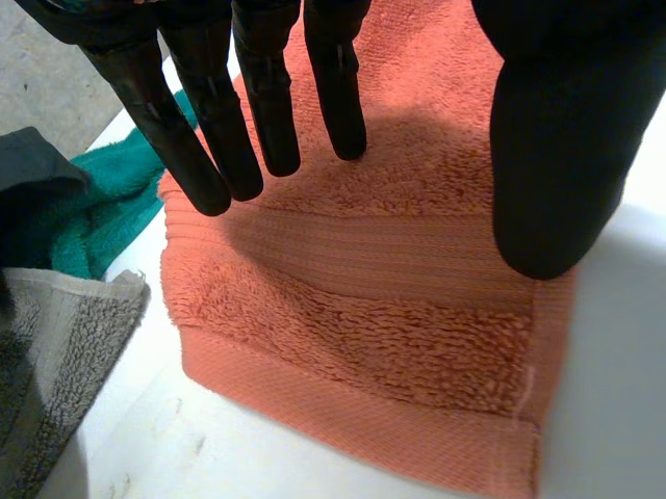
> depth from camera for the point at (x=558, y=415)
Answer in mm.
About 101 millimeters
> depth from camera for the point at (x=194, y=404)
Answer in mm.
About 155 millimeters
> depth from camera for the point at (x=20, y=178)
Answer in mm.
About 223 millimeters
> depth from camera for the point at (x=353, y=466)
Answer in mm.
About 115 millimeters
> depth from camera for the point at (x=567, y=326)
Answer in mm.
About 110 millimeters
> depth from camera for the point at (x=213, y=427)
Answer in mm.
About 144 millimeters
